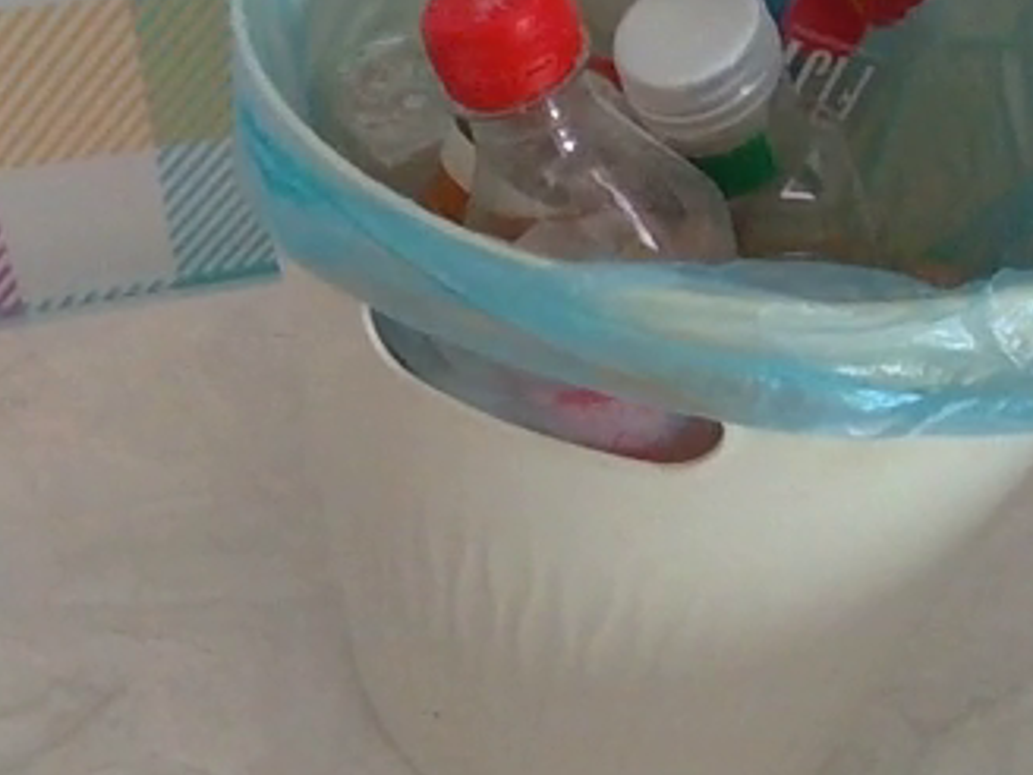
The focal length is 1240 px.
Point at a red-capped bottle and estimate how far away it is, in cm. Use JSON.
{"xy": [518, 92], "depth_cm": 25.0}
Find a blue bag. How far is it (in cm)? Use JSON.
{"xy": [754, 332], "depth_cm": 24.1}
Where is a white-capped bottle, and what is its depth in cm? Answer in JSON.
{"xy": [703, 48], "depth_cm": 31.6}
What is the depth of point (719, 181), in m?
0.324
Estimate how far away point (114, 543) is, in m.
0.570
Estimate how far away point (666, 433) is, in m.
0.279
